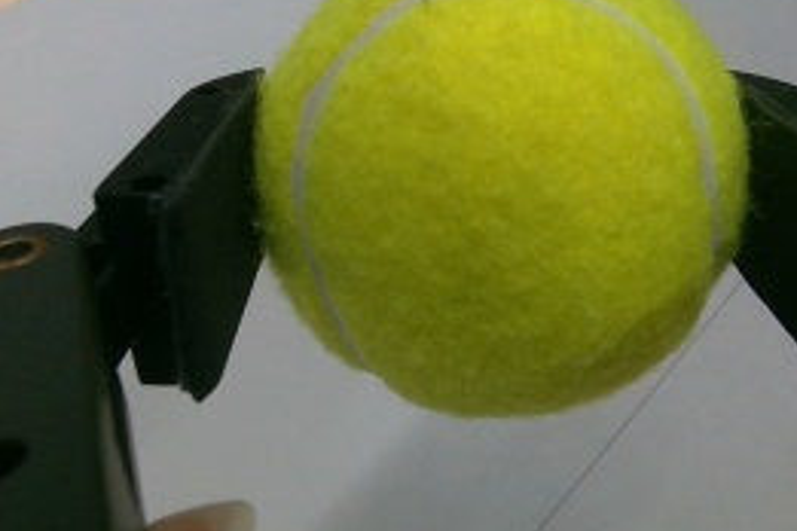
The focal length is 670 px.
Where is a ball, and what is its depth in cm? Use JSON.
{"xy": [502, 166], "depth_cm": 7.7}
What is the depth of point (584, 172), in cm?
7.9
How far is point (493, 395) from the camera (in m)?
0.089
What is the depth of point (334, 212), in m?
0.084
